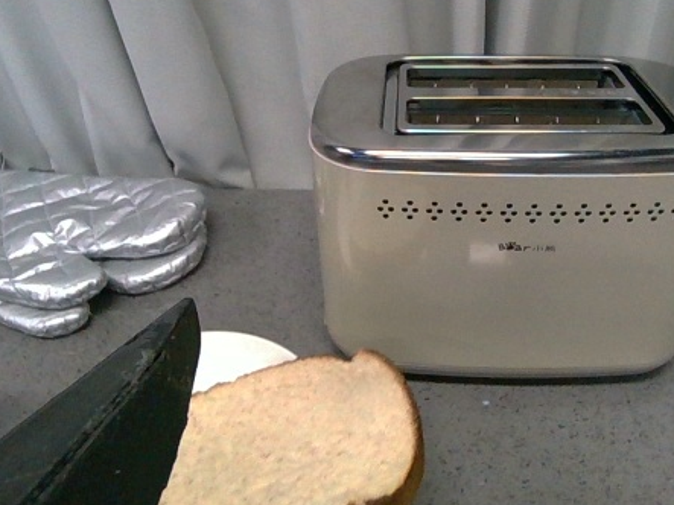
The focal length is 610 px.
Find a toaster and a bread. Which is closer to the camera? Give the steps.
Toaster: at (524, 219), depth ≈ 33.3 cm
Bread: at (297, 454), depth ≈ 29.2 cm
Depths: 29.2 < 33.3
Closer: bread
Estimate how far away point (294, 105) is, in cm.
61.0
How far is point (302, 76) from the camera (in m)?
0.575
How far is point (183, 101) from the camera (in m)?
0.569
